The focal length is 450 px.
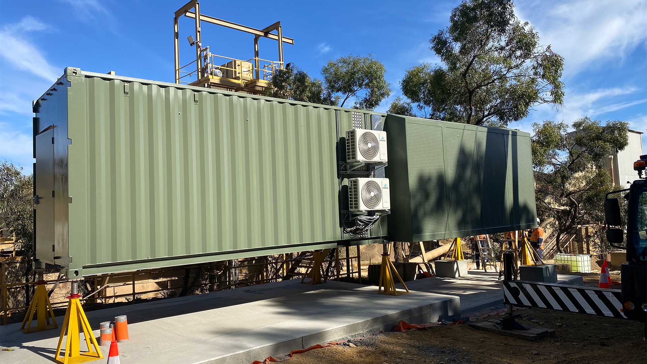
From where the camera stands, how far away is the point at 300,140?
334 inches

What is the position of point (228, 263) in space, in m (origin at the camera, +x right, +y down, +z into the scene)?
(-3.44, 2.94, 16.48)

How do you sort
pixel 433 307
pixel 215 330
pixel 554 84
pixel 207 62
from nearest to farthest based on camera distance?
pixel 215 330 < pixel 433 307 < pixel 554 84 < pixel 207 62

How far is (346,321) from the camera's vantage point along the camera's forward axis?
24.2 feet

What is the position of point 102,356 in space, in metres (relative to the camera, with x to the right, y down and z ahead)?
(-2.85, 2.25, 5.88)

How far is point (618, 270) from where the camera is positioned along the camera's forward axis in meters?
17.2

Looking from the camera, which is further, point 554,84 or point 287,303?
point 554,84

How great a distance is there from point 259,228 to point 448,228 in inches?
179

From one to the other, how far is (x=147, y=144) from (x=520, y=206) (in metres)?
9.63

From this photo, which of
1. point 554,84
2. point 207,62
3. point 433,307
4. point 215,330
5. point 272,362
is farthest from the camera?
point 207,62

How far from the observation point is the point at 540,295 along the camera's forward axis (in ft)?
23.9

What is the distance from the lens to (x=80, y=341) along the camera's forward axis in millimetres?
6461

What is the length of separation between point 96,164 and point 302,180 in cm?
348

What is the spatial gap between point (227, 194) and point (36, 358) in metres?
3.40

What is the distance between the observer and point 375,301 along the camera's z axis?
8.89 meters

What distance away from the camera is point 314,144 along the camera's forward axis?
28.5ft

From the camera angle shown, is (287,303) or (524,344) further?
(287,303)

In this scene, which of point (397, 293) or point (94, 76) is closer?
point (94, 76)

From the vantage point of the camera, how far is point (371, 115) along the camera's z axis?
9641mm

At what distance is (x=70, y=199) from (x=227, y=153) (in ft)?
7.92

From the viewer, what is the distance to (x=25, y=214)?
18.6 m

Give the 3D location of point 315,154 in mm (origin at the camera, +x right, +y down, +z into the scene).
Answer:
(-158, -518, 8688)

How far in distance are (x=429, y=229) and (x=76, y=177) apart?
6.78 meters
